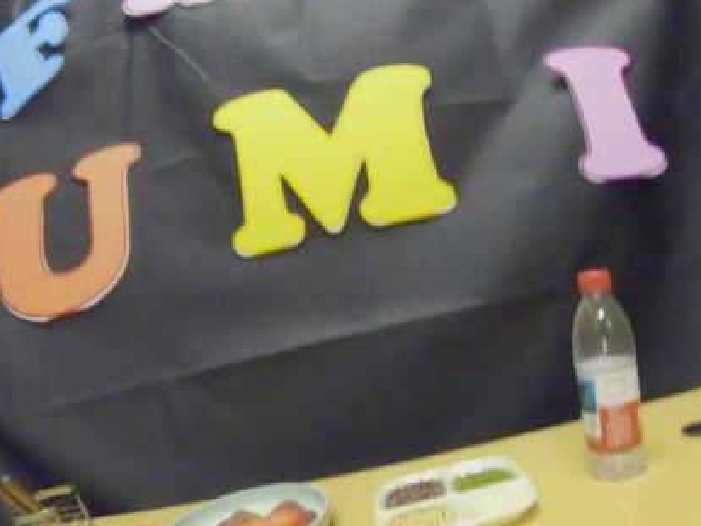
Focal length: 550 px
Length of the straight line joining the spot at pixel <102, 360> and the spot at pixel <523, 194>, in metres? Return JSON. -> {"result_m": 0.752}
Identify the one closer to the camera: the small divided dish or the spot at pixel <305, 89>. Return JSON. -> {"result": "small divided dish"}
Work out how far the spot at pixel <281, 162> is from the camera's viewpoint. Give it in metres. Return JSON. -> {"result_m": 0.891}
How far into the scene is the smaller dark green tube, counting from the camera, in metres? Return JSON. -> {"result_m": null}
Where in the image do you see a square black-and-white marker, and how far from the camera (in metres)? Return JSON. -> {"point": null, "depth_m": null}
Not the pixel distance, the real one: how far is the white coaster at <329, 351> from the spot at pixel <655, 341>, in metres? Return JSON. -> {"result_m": null}
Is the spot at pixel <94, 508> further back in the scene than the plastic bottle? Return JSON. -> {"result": true}
